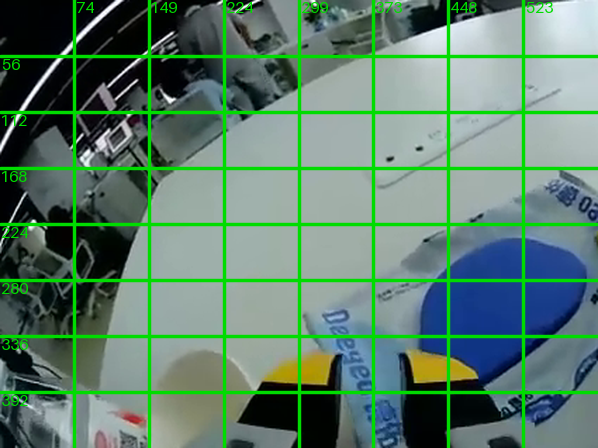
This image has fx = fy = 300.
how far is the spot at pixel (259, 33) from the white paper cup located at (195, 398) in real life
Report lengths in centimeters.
approx. 595.1cm

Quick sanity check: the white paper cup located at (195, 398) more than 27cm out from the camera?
no

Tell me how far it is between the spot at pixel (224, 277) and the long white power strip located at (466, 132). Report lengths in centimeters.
approx. 30.5cm

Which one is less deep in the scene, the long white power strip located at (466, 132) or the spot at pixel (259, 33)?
the long white power strip located at (466, 132)

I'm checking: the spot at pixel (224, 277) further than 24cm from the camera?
yes

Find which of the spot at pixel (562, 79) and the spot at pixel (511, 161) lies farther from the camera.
the spot at pixel (562, 79)

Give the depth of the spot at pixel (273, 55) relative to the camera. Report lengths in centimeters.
approx. 260.9cm

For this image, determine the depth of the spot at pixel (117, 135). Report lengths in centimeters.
approx. 266.0cm

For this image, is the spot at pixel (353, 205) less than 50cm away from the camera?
yes

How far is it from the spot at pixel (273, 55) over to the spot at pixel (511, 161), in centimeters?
approx. 291.5cm

